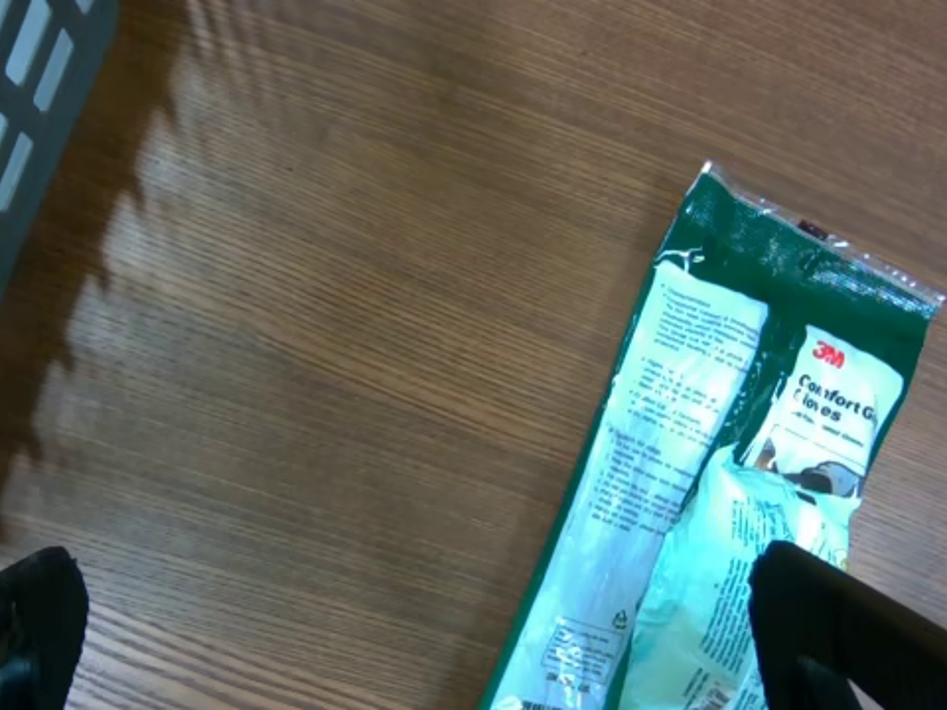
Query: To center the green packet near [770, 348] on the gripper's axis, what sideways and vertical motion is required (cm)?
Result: Move 15.4cm to the right and 4.7cm down.
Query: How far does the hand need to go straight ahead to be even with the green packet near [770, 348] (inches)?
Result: Around 7.1in forward.
